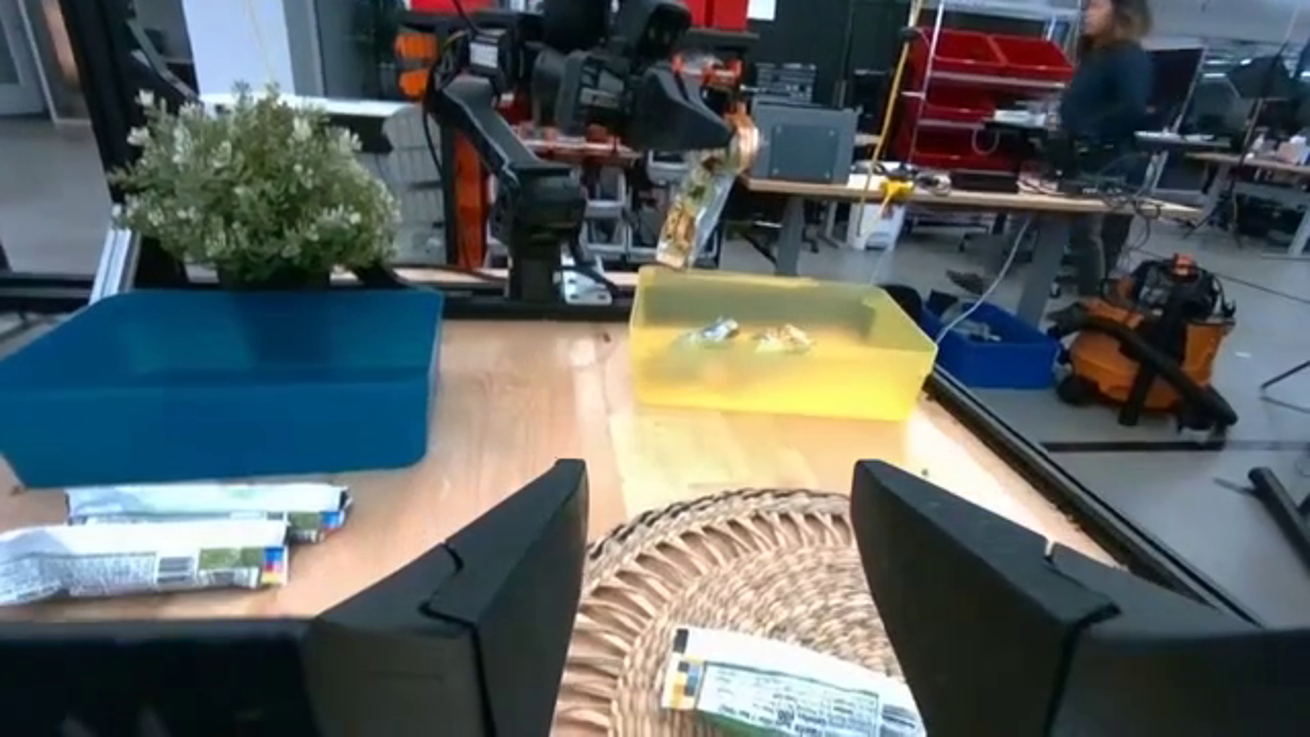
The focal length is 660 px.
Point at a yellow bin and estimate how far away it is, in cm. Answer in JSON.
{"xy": [752, 344], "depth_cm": 52.4}
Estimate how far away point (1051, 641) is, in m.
0.06
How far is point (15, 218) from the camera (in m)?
3.14
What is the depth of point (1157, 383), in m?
2.41
